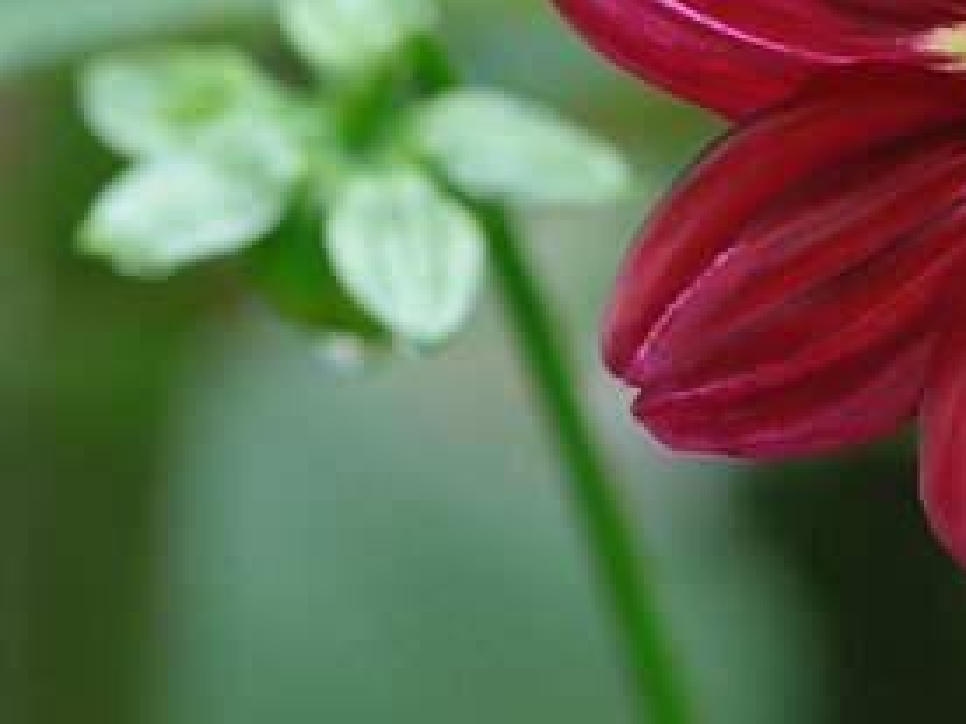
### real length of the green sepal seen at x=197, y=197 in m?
0.015 m.

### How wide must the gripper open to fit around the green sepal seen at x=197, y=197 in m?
0.007 m.

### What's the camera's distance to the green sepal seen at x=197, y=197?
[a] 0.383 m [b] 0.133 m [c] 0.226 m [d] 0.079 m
[a]

